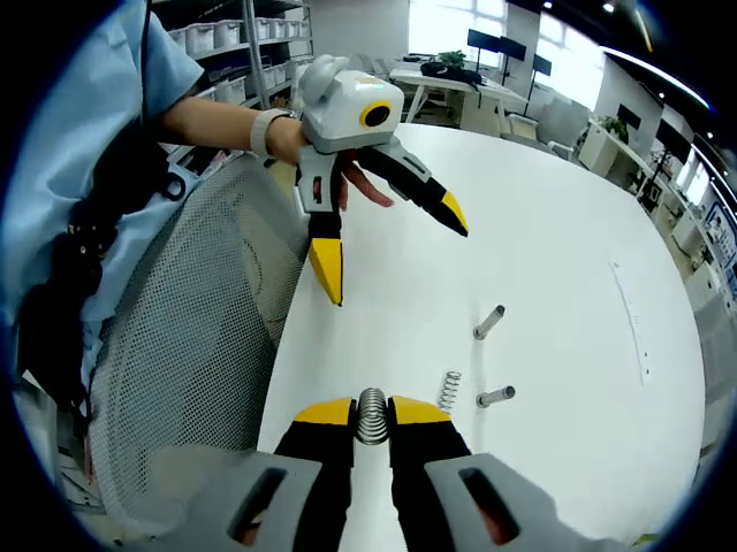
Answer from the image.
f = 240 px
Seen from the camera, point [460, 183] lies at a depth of 0.427 metres.
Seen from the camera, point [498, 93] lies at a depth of 1.320 metres.
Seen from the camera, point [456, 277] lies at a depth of 0.307 metres.
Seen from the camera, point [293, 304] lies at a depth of 0.286 metres.
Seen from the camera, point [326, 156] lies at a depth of 0.184 metres.
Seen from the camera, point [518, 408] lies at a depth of 0.210 metres.
